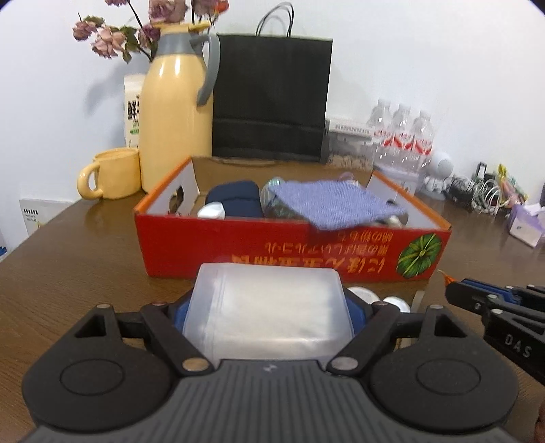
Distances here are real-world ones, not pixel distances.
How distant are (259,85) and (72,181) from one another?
0.719 metres

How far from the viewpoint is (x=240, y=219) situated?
0.685ft

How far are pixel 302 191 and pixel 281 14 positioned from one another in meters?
0.527

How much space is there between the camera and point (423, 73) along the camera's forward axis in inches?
20.20

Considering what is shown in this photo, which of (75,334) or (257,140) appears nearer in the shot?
(75,334)

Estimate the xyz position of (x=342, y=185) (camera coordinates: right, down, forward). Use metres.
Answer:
(0.086, -0.052, 0.297)

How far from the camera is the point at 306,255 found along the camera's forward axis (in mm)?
229

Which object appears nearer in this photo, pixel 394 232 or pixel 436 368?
pixel 436 368

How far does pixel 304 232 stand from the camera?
0.217 metres

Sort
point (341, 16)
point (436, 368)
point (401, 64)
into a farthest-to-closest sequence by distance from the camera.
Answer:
1. point (401, 64)
2. point (341, 16)
3. point (436, 368)

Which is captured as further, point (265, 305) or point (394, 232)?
point (394, 232)

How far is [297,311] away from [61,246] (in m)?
0.325

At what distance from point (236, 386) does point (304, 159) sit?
52.0 centimetres

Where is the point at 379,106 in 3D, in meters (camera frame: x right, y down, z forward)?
(0.275, -0.308, 0.553)

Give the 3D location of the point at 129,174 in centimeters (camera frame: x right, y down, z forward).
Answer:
(-25.6, -9.6, 40.1)

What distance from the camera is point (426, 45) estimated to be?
47.1 centimetres

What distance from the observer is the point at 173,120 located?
0.368 metres

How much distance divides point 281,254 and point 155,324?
0.517ft

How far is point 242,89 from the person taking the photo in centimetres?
47.9

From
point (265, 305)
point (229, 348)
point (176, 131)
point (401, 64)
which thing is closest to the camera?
point (229, 348)

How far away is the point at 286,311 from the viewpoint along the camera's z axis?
112 millimetres

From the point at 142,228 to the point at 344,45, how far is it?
62.7 centimetres

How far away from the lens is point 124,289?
0.696 ft
